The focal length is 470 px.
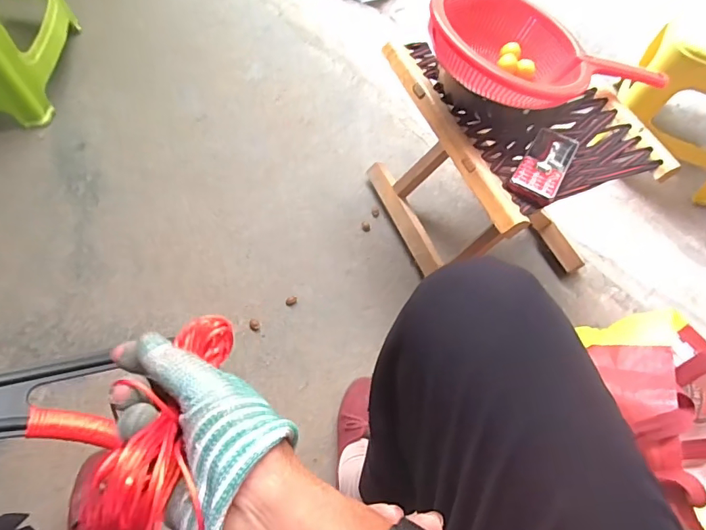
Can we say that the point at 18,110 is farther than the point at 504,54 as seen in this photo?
Yes

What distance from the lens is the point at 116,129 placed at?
3.260 feet

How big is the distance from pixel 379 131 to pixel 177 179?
42.4 centimetres

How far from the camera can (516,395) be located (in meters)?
0.284

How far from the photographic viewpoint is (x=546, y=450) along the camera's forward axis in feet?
0.890

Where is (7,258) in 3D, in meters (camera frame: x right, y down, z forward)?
(-0.625, -0.012, 0.859)

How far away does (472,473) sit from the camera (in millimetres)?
292

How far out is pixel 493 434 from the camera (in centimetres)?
28.5

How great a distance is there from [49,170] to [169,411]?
89.2 centimetres

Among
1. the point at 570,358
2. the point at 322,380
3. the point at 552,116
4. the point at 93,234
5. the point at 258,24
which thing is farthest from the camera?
the point at 258,24

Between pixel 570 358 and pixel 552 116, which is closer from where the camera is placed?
pixel 570 358

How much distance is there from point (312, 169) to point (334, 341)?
14.03 inches

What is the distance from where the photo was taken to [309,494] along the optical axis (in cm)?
23.7

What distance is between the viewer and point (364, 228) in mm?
897

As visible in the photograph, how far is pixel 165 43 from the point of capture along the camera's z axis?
111.1 cm

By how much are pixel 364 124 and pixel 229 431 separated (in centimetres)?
87.1

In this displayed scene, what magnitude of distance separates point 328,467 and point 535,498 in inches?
20.09

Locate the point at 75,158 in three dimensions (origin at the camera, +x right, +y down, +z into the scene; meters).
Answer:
(-0.561, -0.215, 0.961)

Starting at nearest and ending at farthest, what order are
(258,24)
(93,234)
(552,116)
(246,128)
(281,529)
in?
(281,529), (552,116), (93,234), (246,128), (258,24)

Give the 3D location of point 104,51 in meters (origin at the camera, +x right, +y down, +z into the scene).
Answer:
(-0.568, -0.488, 1.085)

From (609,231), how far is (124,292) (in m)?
0.928

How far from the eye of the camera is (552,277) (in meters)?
0.867

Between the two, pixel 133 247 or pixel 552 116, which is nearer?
pixel 552 116
